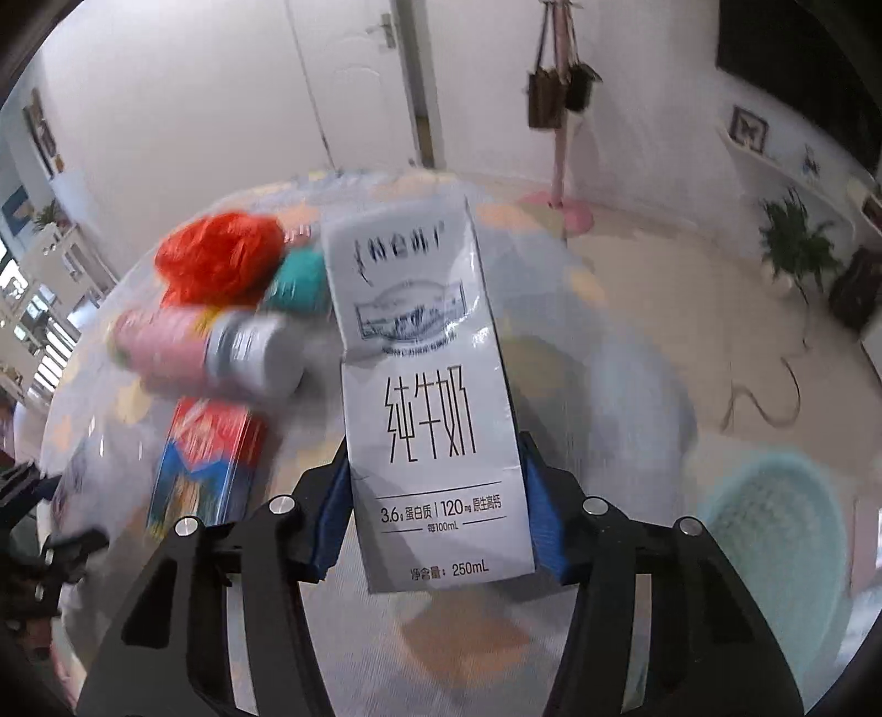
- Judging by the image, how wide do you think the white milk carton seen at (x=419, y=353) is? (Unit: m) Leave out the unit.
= 0.051
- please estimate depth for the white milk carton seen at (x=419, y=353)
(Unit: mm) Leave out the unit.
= 106
